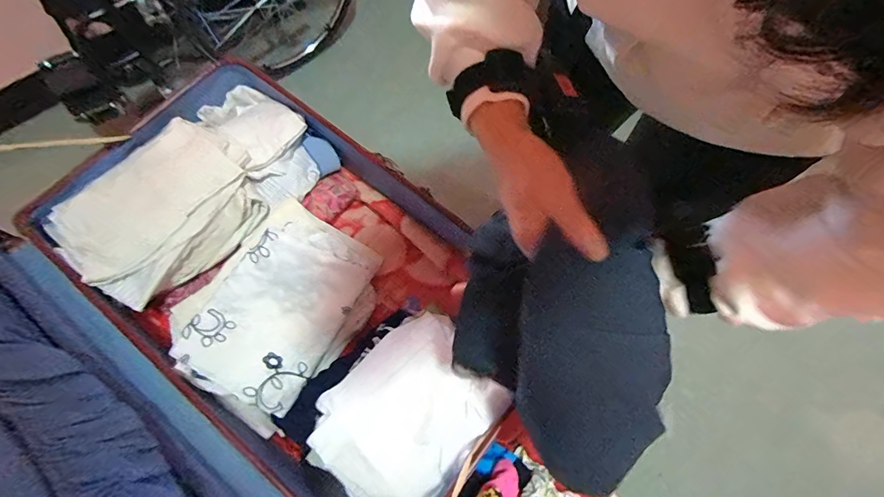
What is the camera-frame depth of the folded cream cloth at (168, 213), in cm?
64.5
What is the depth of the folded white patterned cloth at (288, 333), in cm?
63.6
